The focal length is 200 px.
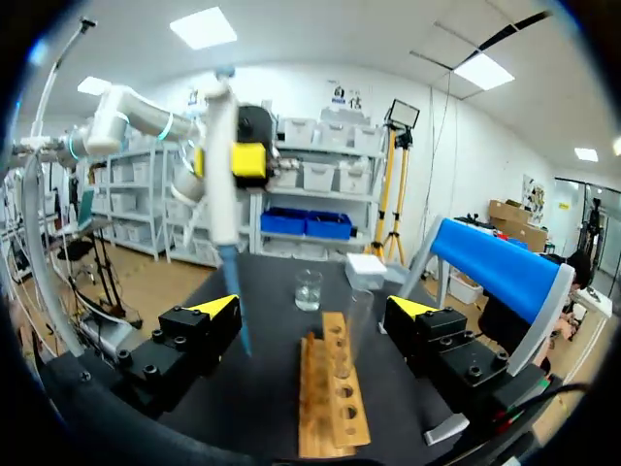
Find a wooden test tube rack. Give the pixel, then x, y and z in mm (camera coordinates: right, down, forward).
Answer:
(334, 398), at (22, 192, 169)

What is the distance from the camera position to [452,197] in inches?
93.42

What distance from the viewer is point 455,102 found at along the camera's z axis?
6.767 ft

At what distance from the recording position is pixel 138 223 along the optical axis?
2.136 m

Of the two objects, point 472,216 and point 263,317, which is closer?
point 263,317

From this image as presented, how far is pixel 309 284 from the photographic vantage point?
1.482 feet

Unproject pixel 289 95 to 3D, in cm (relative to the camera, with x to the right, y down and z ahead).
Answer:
(-30.4, -159.9, 211.2)

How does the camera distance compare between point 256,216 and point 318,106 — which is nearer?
point 256,216

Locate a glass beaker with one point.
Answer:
[309,288]

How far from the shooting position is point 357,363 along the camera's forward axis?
31.0 centimetres

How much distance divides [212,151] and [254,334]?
0.363 meters

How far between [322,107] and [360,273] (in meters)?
2.219

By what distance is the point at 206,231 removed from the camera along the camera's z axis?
225.9cm

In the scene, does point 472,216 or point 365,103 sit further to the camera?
point 472,216

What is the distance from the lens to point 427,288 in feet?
6.887

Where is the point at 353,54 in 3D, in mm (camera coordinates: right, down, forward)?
(459, -2023, 1739)

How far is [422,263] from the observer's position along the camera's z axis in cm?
35.7

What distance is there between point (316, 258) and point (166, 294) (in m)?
1.563

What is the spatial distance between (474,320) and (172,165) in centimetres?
387.8
